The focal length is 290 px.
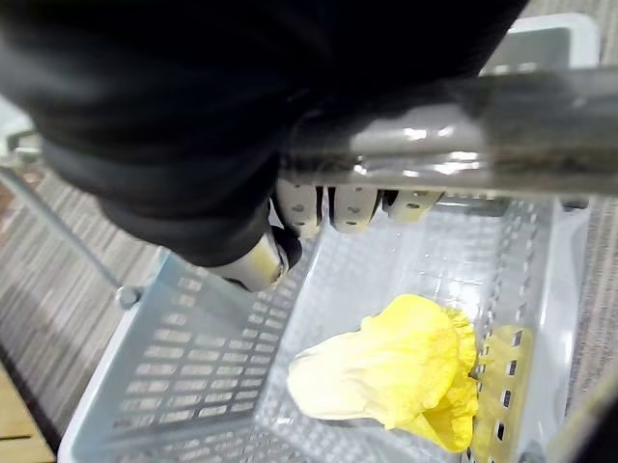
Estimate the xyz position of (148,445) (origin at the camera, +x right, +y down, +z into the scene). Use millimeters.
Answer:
(-123, 162, 231)

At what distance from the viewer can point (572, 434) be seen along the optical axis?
4.57 inches

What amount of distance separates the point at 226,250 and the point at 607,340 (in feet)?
1.858

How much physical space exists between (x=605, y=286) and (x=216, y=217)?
595 millimetres

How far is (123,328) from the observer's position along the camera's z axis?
0.680ft

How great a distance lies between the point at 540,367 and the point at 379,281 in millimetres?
237

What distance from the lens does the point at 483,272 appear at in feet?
1.079

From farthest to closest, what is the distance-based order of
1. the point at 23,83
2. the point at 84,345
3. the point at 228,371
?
the point at 84,345
the point at 228,371
the point at 23,83

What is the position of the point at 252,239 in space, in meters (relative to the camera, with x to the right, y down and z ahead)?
(-0.014, -0.001, 0.083)

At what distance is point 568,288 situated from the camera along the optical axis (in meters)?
0.135

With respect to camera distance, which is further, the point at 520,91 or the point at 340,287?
the point at 340,287

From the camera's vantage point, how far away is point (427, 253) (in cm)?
34.4

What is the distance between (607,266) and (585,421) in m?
0.450

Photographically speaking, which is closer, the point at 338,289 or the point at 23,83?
the point at 23,83

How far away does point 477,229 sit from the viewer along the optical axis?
13.76 inches

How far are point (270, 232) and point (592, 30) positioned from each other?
0.870ft

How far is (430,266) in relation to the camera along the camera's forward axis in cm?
35.4

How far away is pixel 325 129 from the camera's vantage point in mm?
63

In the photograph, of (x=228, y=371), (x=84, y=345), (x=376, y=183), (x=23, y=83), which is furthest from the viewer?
(x=84, y=345)

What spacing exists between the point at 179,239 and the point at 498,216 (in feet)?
1.265

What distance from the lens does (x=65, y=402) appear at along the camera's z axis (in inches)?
28.86

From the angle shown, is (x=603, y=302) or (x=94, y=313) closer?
(x=603, y=302)

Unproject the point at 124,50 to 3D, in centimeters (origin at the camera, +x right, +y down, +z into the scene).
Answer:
(-2.4, -2.5, 3.8)
